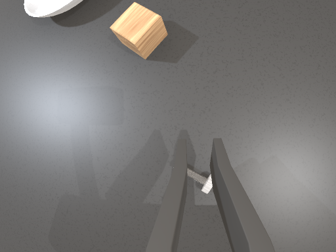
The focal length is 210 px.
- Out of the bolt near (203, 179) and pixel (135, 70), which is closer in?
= bolt near (203, 179)
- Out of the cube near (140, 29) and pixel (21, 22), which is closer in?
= cube near (140, 29)
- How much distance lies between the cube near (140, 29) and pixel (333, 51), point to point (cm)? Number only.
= 17.4
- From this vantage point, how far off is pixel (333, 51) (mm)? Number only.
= 143
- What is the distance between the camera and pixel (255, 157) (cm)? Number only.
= 14.9
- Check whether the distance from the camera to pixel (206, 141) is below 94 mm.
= No.
